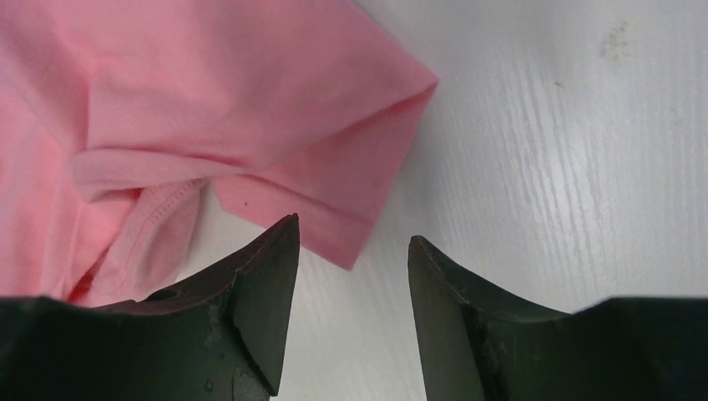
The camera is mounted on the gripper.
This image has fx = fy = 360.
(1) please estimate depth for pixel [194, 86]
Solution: 135 millimetres
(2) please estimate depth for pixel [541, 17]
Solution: 131 millimetres
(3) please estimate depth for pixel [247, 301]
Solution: 84 millimetres
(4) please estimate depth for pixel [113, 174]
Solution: 134 millimetres
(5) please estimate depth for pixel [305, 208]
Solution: 170 millimetres
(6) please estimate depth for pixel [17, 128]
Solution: 166 millimetres
